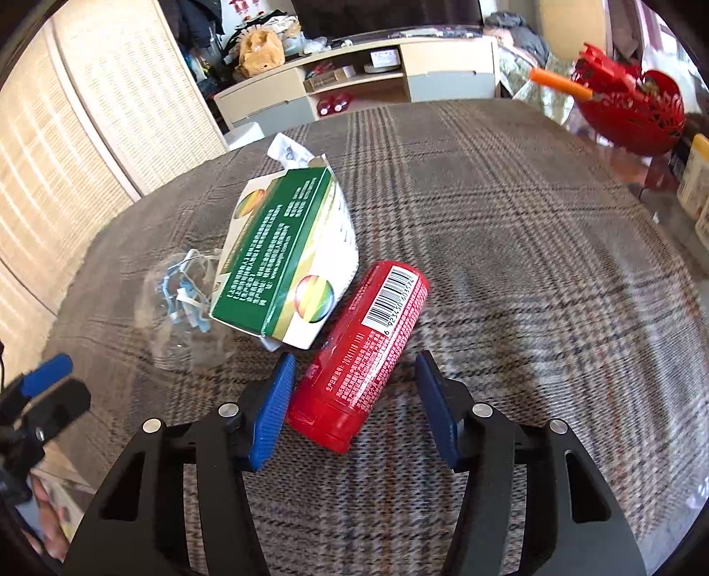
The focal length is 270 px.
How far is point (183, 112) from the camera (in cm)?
67.5
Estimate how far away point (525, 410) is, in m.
0.097
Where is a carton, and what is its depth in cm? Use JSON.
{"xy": [288, 262], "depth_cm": 10.9}
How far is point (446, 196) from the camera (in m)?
0.191
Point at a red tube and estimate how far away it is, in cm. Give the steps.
Pixel: (367, 349)
Endpoints: (329, 334), (392, 371)
Size in the image = √((392 − 329)² + (371 − 334)²) = 73 px
Physical size ≈ 3.2 cm
Depth = focal length × physical size / size in the image = 270 × 3.2 / 73 = 11.8 cm
